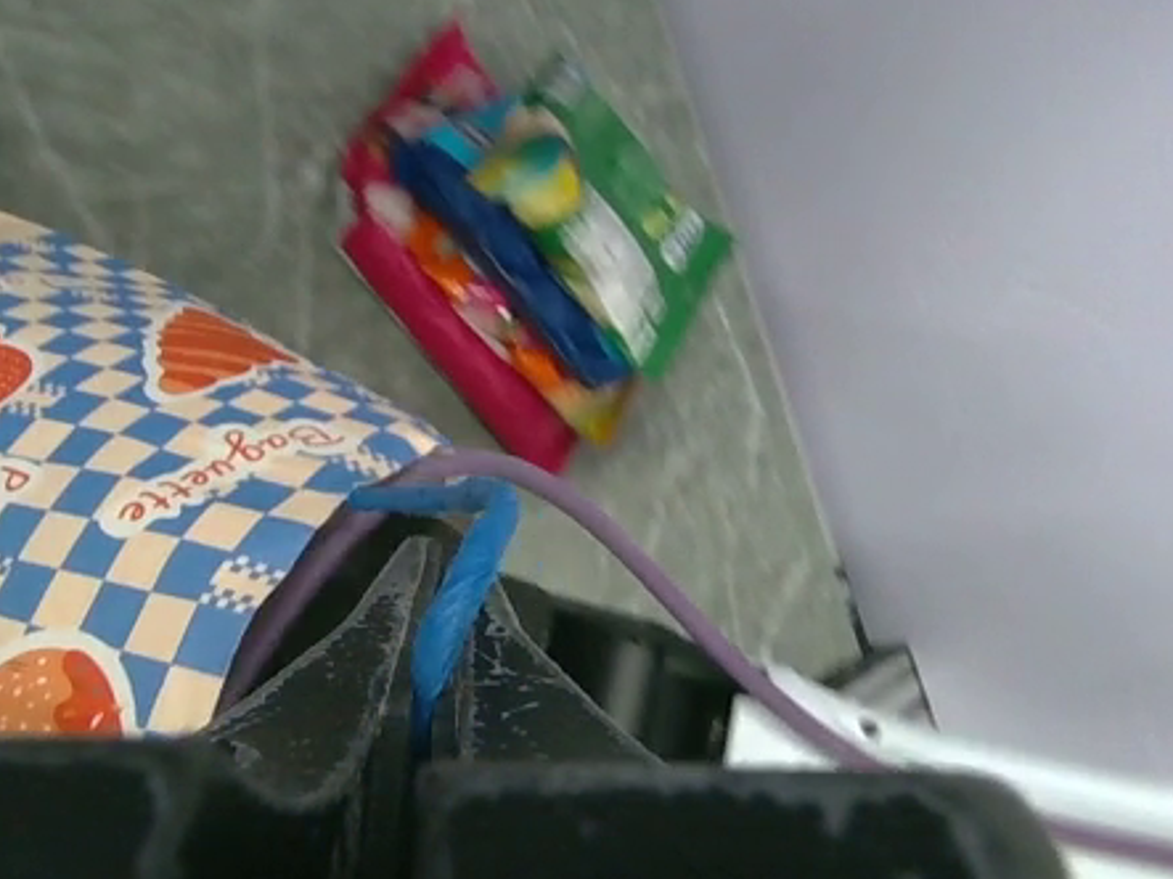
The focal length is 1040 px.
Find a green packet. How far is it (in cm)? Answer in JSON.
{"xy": [567, 168], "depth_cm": 56.9}
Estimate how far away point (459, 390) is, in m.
0.651
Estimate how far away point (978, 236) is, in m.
0.742
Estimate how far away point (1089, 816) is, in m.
0.304
